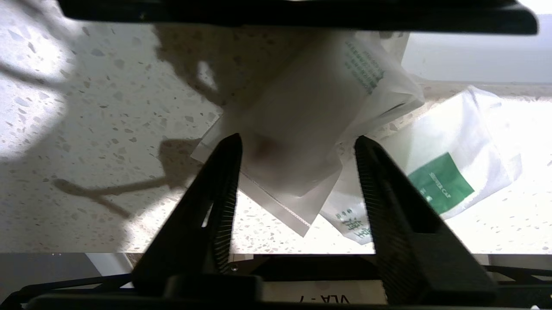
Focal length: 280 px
- What's the distance from my viewpoint to pixel column 28, row 63?
- around 113 mm
- If I'm looking through this camera, how far away is pixel column 467, row 102?
- around 115 mm
- depth from camera for pixel column 286, row 164
- around 138 mm
- is the camera less than 300 mm away from pixel column 475, row 162
- yes
- How far does the camera sit from pixel column 137, row 173?
- around 153 mm
- Which is nearest the camera out of pixel column 337, row 143 and pixel column 104, row 207?
- pixel column 337, row 143
- Next, the distance between pixel column 337, row 143 and pixel column 286, row 164.
- around 27 mm
